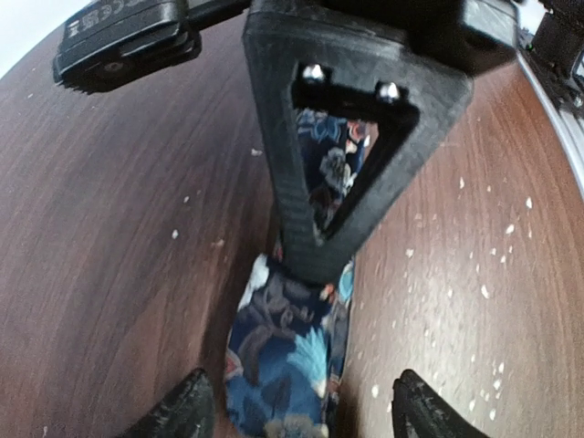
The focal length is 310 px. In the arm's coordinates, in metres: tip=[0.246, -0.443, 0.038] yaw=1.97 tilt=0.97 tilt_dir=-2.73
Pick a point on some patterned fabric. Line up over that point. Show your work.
Patterned fabric: at (286, 349)
Spot straight below the gripper: (303, 387)
Gap right in the picture ~ -0.005 m
Gap up in the picture ~ 0.012 m
Picture right, in the arm's axes = (cos(yaw), sin(yaw)) = (cos(1.97), sin(1.97)) = (-0.389, 0.921)
Picture up, in the arm's axes = (-sin(yaw), cos(yaw)) = (-0.921, -0.389)
Move = gap right * picture right + gap up * picture up = -0.005 * (-0.389, 0.921) + 0.012 * (-0.921, -0.389) = (-0.009, -0.009) m
Target = tip + move = (0.246, -0.443) + (-0.009, -0.009) = (0.237, -0.452) m
Length of the move = sqrt((-0.009)**2 + (-0.009)**2) = 0.013 m
Lined up before moving (within 0.02 m)? 0.013 < 0.02, so yes
